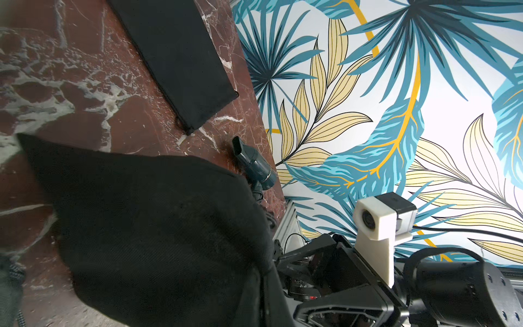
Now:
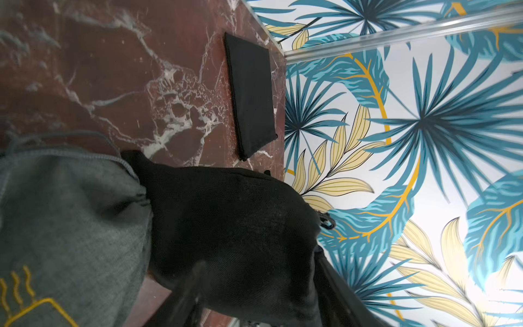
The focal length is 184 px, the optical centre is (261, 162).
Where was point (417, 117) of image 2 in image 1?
[406, 3]
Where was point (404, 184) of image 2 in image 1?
[406, 98]
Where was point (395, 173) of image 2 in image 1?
[392, 88]
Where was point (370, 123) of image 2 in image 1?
[348, 37]
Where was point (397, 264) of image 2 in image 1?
[417, 191]
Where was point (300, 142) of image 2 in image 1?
[276, 93]
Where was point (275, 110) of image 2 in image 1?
[229, 64]
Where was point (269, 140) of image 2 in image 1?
[228, 101]
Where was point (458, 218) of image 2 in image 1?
[481, 116]
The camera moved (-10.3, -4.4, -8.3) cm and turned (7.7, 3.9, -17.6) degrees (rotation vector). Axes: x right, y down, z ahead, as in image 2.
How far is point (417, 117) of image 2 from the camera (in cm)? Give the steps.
In image 1: (406, 3)
Lens distortion: small, but non-square pixels can throw off triangulation
Estimated depth ≈ 60.8 cm
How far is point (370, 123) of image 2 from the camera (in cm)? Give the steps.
In image 1: (348, 37)
Lens distortion: small, but non-square pixels can throw off triangulation
Estimated depth ≈ 66.5 cm
